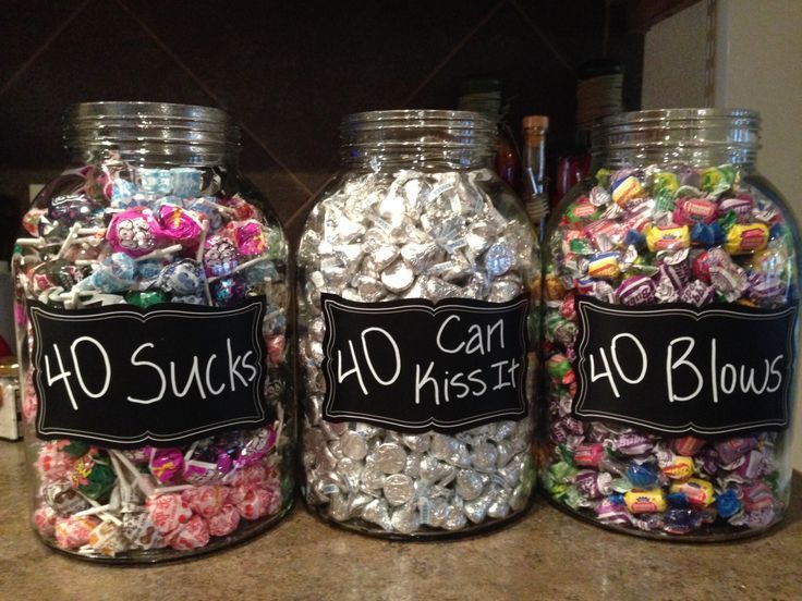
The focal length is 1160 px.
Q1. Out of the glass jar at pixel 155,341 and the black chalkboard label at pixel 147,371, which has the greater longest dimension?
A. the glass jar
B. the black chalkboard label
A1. A.

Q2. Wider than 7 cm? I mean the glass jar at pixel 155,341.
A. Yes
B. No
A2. A.

